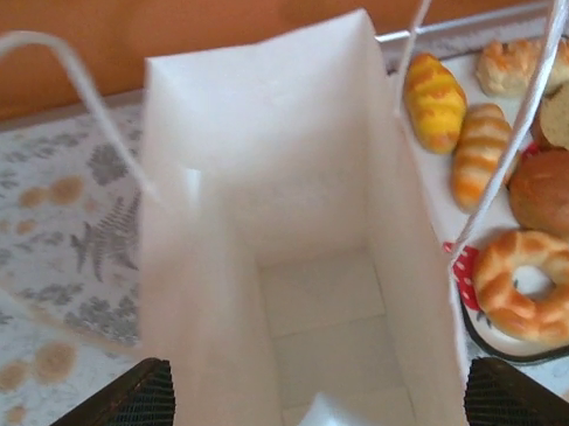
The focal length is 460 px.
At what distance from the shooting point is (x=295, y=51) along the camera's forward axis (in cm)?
23.5

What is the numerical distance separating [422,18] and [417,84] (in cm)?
16.5

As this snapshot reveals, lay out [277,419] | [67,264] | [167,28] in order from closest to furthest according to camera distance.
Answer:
[277,419] → [67,264] → [167,28]

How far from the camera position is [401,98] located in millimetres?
524

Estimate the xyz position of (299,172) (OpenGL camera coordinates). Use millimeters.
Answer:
(11, 29, -322)

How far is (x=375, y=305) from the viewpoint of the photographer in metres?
0.419

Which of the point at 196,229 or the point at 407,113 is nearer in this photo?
the point at 196,229

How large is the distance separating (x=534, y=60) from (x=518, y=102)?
4.7cm

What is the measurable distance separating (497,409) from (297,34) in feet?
0.646

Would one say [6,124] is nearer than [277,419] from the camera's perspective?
No

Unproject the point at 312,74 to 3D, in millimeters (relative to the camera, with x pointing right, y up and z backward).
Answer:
(15, 75, -247)

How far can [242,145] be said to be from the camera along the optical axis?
0.288 meters

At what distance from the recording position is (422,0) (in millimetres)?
571

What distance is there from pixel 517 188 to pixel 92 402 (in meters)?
0.441

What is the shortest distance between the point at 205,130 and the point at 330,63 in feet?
0.267

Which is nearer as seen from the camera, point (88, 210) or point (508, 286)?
point (508, 286)

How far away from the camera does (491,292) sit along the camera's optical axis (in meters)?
0.383

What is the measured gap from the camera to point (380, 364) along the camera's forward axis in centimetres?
39.2

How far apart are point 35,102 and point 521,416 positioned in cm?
67.9

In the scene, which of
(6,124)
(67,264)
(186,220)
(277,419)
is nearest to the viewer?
(186,220)

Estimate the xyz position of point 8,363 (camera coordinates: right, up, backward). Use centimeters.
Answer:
(-26.2, -14.3, -44.2)

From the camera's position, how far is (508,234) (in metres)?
0.408

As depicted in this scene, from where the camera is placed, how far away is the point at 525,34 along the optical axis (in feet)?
1.858
